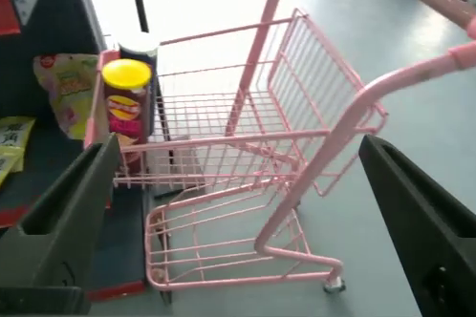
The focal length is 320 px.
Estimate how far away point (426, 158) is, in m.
1.42
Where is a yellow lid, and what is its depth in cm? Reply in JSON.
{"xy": [126, 73], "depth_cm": 45.8}
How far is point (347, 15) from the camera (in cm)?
237.5
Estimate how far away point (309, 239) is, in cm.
115.5
